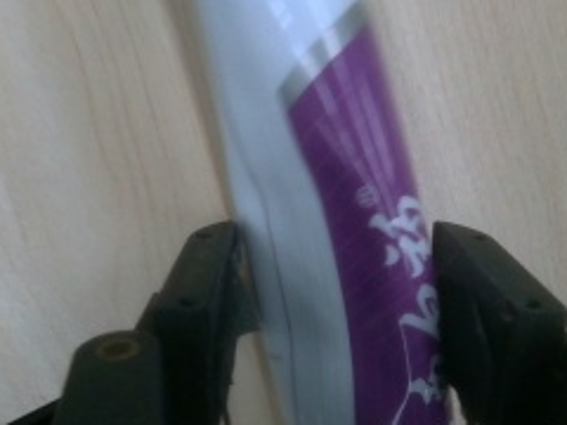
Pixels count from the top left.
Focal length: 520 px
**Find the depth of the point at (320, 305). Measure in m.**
About 0.085 metres.

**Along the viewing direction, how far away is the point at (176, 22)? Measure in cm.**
Roughly 11.4 centimetres from the viewpoint.

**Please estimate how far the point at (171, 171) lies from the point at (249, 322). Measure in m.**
Around 0.040 metres.

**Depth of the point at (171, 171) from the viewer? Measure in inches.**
The point at (171, 171) sits about 4.6 inches away.

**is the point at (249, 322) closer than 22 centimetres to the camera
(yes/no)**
yes

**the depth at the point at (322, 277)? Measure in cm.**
Depth: 8.5 centimetres.

